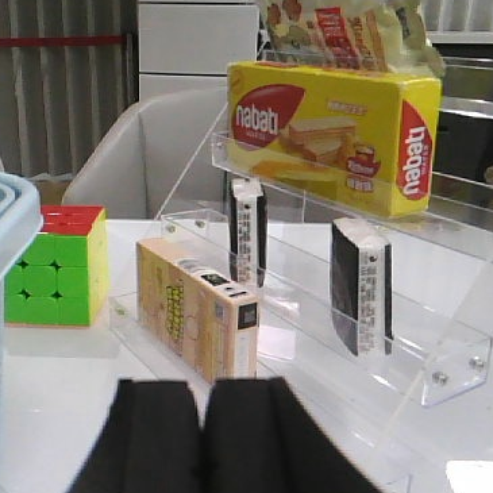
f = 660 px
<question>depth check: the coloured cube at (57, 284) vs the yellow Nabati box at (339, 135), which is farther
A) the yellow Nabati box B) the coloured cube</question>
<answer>B</answer>
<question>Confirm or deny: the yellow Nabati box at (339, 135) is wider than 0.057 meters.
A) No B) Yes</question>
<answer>B</answer>
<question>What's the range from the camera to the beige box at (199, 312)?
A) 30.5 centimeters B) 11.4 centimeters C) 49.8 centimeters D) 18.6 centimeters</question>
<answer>C</answer>
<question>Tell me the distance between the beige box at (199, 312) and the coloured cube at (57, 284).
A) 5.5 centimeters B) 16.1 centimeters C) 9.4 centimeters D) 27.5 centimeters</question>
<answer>B</answer>
